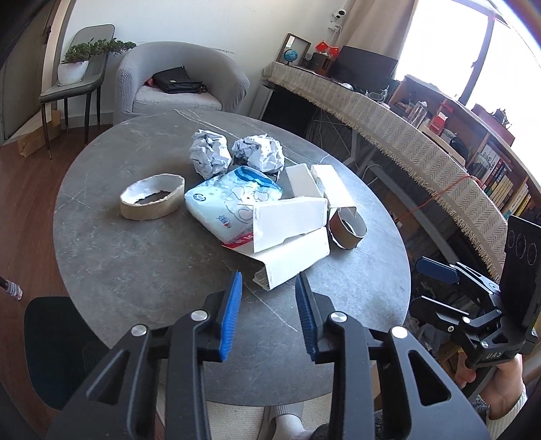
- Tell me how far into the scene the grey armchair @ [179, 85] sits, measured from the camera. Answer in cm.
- 89.7 centimetres
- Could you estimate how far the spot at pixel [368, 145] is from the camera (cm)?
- 109.1 centimetres
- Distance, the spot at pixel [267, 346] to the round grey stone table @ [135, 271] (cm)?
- 10.2 centimetres
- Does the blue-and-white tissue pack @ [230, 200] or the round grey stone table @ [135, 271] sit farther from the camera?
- The blue-and-white tissue pack
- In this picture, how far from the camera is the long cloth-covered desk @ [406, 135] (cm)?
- 65.5 centimetres
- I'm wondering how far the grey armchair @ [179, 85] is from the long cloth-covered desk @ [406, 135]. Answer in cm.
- 116.7 centimetres
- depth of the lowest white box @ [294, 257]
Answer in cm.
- 14.6 centimetres
